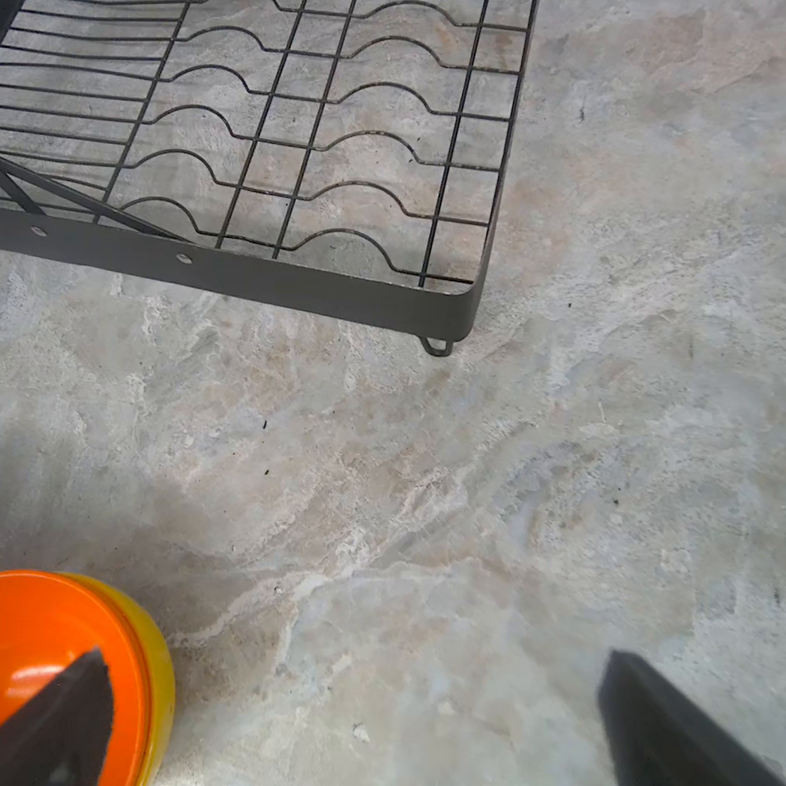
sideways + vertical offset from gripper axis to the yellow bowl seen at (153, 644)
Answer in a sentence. The in-plane displacement from the gripper axis to the yellow bowl seen at (153, 644) amounts to 8.4 centimeters to the left and 10.1 centimeters down.
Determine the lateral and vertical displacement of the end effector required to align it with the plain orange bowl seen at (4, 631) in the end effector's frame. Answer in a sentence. The gripper should go 14.8 centimeters to the left and 9.9 centimeters down.
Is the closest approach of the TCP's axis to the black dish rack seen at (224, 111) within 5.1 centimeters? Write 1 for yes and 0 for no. 0
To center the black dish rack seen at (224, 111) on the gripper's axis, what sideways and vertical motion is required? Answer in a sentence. In gripper coordinates, pointing the fingers straight at the black dish rack seen at (224, 111) calls for a shift of 9.0 centimeters to the left and 8.5 centimeters up.
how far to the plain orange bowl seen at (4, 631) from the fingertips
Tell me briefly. 20.2 centimeters in a straight line.
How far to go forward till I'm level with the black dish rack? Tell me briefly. 35.1 centimeters in the pointing direction.
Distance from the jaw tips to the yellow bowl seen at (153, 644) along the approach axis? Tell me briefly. Around 8.8 centimeters to go.
